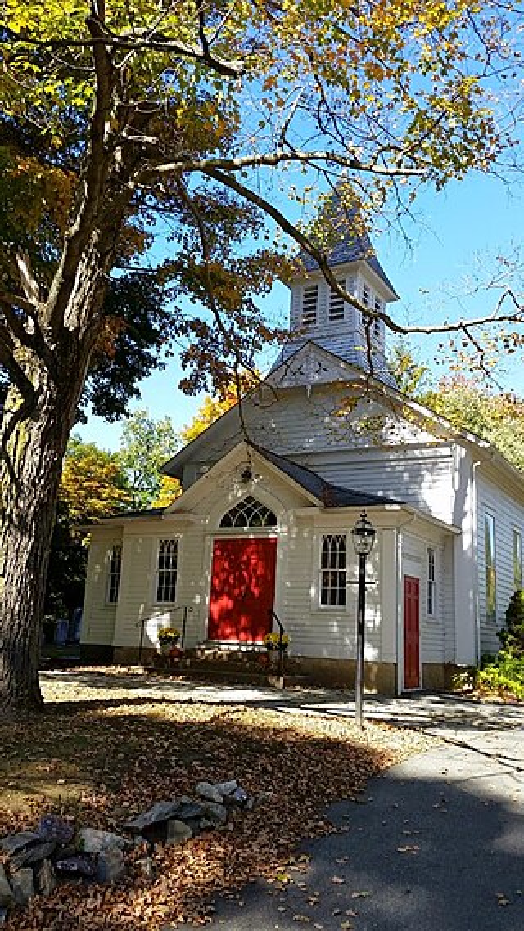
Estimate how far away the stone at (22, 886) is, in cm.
373.6
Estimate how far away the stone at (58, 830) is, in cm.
409.4
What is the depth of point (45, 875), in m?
3.85
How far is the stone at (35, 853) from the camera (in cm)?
390.6
